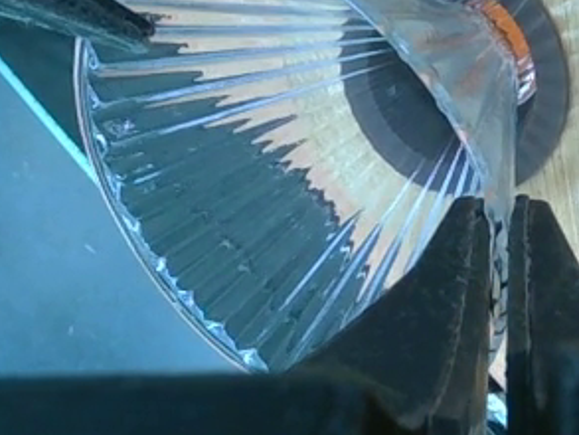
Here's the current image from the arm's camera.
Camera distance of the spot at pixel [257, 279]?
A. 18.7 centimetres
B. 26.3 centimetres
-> A
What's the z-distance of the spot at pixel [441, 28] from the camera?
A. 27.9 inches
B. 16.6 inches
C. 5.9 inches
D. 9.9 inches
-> C
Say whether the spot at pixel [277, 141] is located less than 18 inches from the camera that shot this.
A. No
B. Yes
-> B
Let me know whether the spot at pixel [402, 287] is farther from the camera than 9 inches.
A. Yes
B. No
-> B
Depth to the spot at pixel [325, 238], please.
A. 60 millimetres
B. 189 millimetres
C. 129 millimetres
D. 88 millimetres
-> B
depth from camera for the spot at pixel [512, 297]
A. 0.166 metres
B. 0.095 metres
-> B
